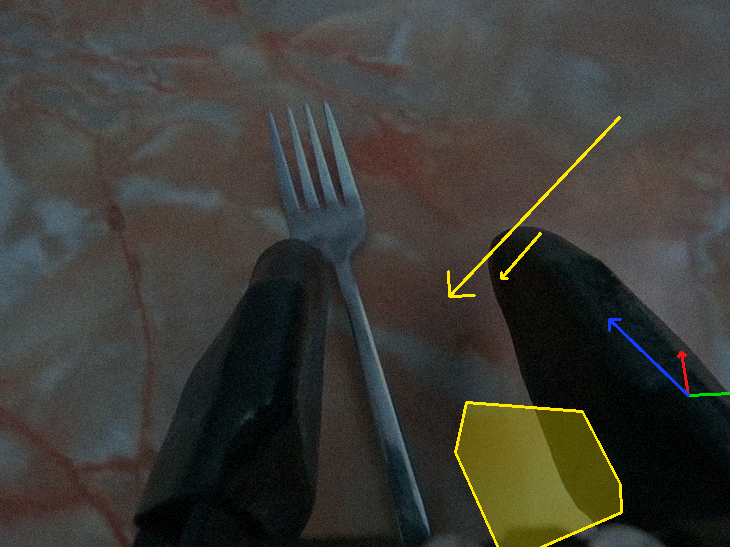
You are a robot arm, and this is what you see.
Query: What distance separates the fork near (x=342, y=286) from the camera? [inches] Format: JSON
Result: {"estimate_in": 5.0}
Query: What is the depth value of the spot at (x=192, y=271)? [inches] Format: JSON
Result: {"estimate_in": 5.3}
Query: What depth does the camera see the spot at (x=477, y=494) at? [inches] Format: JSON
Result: {"estimate_in": 3.9}
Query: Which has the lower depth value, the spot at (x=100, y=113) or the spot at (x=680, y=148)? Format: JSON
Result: {"estimate": "spot at (x=680, y=148)"}
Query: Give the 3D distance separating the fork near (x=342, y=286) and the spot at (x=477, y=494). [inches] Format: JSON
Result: {"estimate_in": 2.4}
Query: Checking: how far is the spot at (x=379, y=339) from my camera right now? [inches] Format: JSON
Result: {"estimate_in": 4.6}
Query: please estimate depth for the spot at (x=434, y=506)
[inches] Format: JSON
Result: {"estimate_in": 3.9}
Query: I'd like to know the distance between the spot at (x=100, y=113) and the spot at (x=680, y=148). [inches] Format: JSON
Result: {"estimate_in": 8.3}
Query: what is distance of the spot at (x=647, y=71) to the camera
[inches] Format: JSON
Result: {"estimate_in": 6.8}
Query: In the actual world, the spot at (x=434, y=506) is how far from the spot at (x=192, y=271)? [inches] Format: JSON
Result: {"estimate_in": 3.5}
